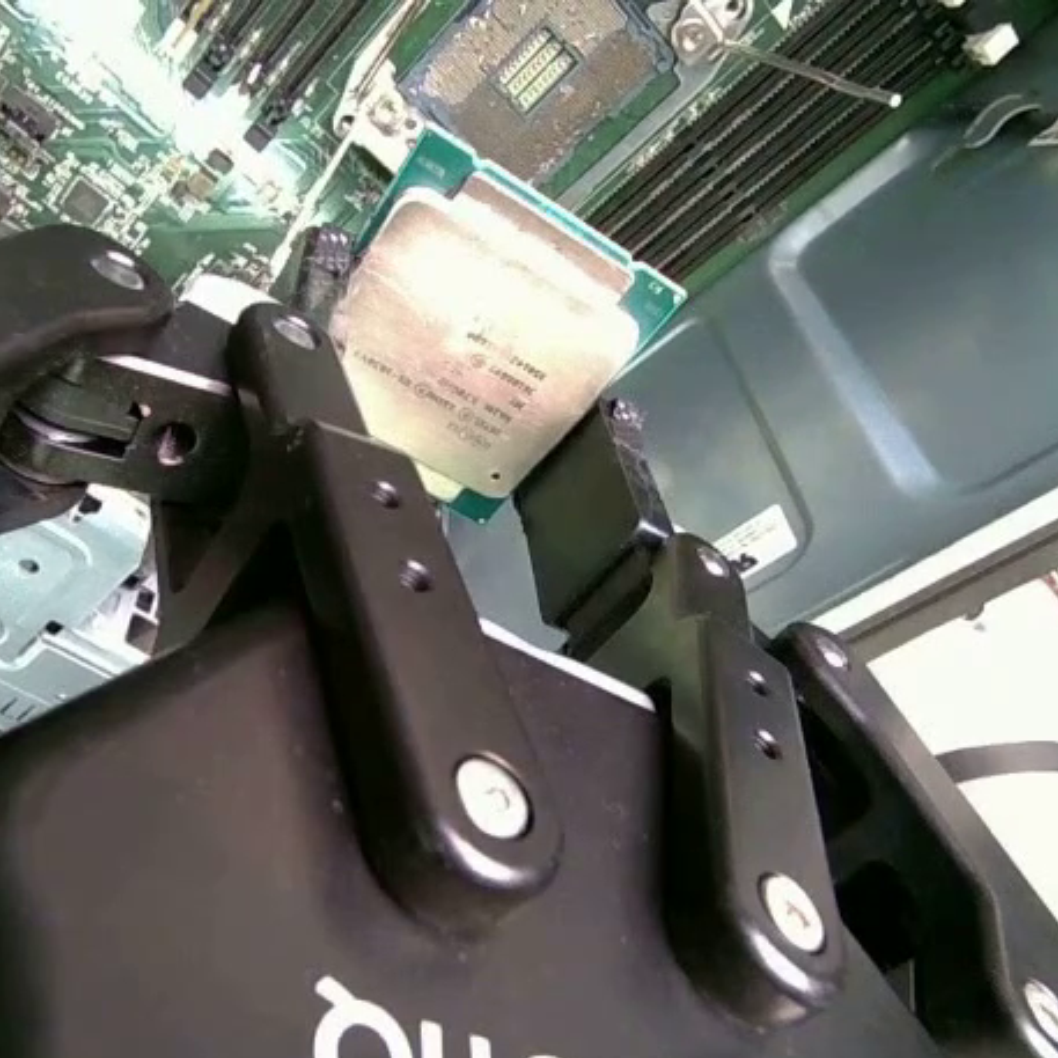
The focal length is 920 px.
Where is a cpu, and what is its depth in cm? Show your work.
Pixel: (489, 322)
Opposite edges: (362, 255), (585, 410)
Size in pixels = sqrt((585 - 362)^2 + (410 - 255)^2) = 272 px
Physical size ≈ 4.4 cm
Distance from the camera = focal length * physical size / size in pixels = 920 * 4.4 / 272 = 14.9 cm
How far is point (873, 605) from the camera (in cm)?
18.7
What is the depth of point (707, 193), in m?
0.28
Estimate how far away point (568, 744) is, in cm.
8.7
